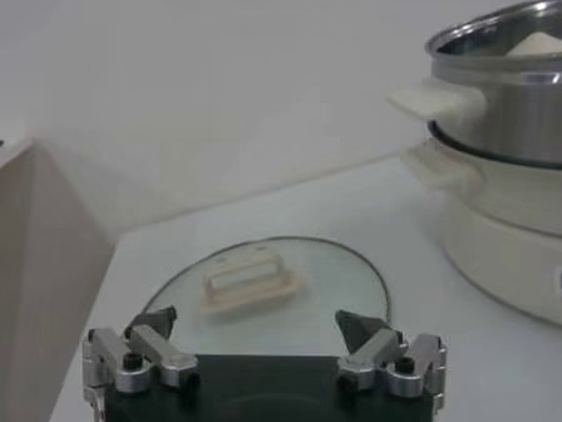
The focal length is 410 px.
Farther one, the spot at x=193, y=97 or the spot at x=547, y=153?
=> The spot at x=193, y=97
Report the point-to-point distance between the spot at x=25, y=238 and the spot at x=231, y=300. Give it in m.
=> Approx. 0.471 metres
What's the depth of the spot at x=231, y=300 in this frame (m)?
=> Approx. 0.419 metres
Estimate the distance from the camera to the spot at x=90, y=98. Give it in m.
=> Approx. 0.595 metres
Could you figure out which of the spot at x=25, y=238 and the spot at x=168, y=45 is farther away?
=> The spot at x=25, y=238
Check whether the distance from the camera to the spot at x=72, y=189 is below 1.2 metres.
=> Yep
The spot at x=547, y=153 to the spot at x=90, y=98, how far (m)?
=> Approx. 0.568 metres
